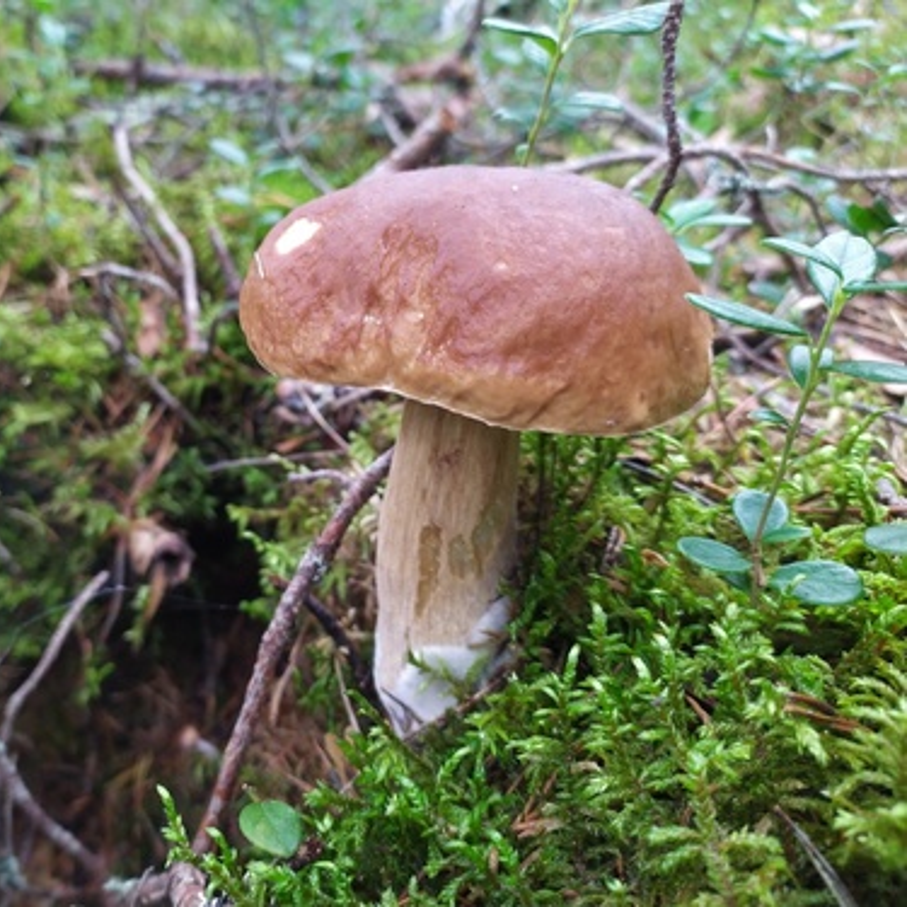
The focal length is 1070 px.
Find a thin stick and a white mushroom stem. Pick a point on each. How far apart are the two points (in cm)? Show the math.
Thin stick: pixel (281, 644), depth ~ 26.1 cm
White mushroom stem: pixel (443, 559), depth ~ 26.4 cm
Offset in the image plane ~ 4.5 cm
Depth offset = 26.4 - 26.1 = 0.3 cm
Total distance = sqrt(offset in the image plane**2 + depth offset**2) = sqrt(4.5**2 + 0.3**2) = 4.5 cm
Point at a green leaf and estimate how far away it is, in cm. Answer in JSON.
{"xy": [746, 315], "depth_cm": 20.7}
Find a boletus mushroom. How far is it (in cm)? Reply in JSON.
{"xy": [472, 371], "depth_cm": 21.1}
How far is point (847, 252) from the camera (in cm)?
20.8
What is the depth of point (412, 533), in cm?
26.5
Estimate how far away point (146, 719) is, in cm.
35.6
